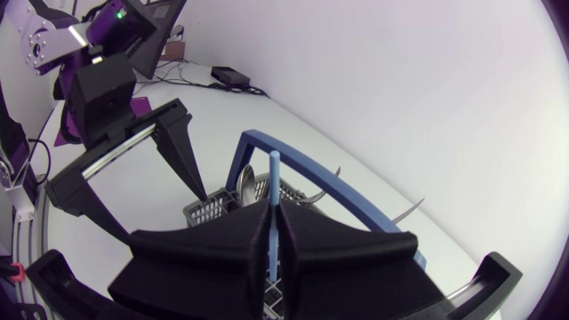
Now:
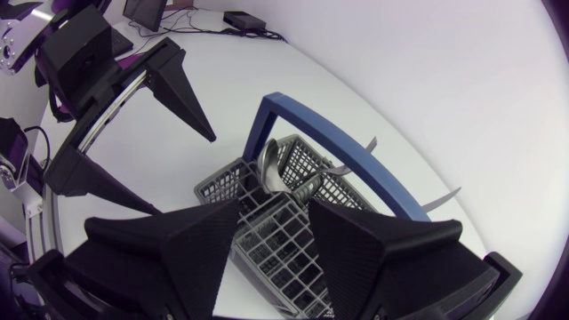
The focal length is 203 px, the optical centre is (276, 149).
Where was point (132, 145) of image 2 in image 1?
[126, 179]
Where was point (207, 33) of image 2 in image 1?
[196, 86]
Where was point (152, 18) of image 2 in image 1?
[147, 66]
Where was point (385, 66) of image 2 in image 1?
[358, 113]
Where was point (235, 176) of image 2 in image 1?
[219, 202]
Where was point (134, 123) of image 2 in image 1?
[128, 160]
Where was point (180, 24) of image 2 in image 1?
[171, 75]
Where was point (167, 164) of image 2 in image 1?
[157, 199]
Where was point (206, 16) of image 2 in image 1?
[195, 69]
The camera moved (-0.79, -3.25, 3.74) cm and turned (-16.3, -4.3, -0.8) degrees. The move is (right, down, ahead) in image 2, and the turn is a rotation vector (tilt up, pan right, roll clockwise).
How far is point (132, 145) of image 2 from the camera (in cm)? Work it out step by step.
Same point in image 1: (126, 179)
Lens distortion: too large to triangulate
Depth by eye ~ 32.0 cm
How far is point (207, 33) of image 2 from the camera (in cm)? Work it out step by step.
Same point in image 1: (196, 86)
Lens distortion: too large to triangulate
Depth by eye ~ 73.8 cm
